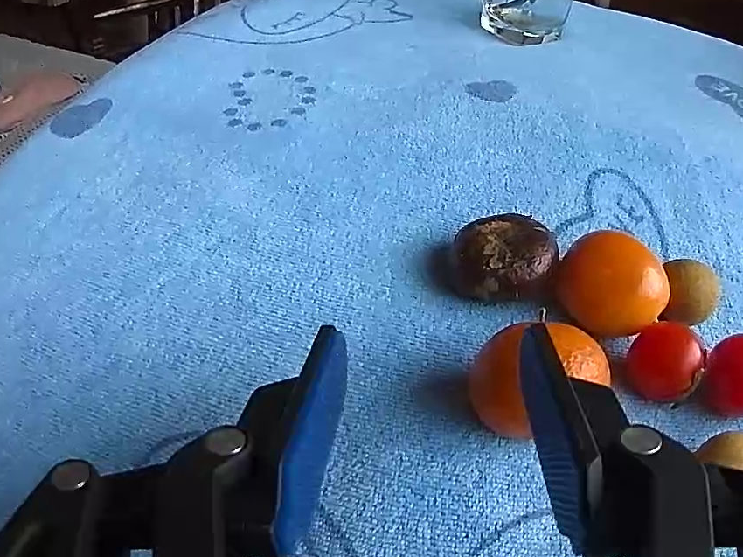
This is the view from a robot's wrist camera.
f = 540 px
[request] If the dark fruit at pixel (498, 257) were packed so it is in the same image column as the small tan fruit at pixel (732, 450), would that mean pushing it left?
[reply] no
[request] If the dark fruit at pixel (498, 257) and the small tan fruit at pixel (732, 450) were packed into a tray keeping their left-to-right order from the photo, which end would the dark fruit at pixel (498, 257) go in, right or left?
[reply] left
